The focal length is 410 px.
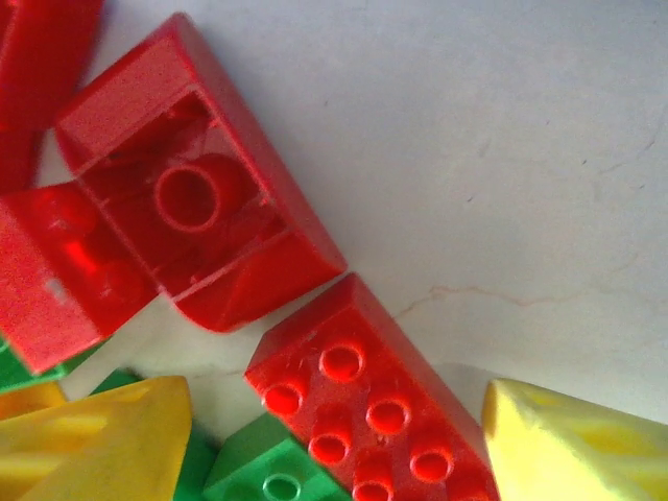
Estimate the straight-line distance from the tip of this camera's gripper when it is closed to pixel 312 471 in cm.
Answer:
2.1

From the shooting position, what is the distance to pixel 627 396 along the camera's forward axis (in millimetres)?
106

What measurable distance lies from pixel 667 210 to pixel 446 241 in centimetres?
4.9

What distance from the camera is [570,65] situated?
0.084 metres

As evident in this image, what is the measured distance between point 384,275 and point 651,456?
5.9cm

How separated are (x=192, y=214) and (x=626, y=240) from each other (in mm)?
96

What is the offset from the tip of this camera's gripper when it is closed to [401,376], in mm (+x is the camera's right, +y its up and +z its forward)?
(14, 6, -5)

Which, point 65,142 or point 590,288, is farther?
point 590,288

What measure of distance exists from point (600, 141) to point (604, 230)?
0.066 ft

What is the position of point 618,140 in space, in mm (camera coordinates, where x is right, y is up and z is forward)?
(61, 24, 87)

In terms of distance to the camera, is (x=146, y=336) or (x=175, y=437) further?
(x=146, y=336)

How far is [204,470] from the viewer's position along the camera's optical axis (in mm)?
112

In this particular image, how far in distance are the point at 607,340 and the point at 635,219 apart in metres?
0.031

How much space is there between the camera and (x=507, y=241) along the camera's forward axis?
96mm

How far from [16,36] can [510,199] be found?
0.102m

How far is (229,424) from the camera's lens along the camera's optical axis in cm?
12.0

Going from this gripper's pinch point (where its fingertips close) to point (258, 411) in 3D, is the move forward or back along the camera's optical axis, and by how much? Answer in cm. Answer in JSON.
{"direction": "forward", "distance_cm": 2.4}

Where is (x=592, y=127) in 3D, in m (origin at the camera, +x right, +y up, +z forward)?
(0.056, 0.026, 0.087)

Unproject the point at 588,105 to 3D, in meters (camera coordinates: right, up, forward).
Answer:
(0.054, 0.030, 0.086)

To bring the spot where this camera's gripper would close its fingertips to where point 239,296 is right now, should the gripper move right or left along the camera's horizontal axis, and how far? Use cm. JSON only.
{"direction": "left", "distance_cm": 2.1}

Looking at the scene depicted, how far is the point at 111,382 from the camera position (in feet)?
0.361

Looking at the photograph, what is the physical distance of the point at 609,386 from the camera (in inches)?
4.14

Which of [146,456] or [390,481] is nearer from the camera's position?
[146,456]

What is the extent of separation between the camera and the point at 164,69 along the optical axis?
0.073 m

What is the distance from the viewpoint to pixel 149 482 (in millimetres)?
75
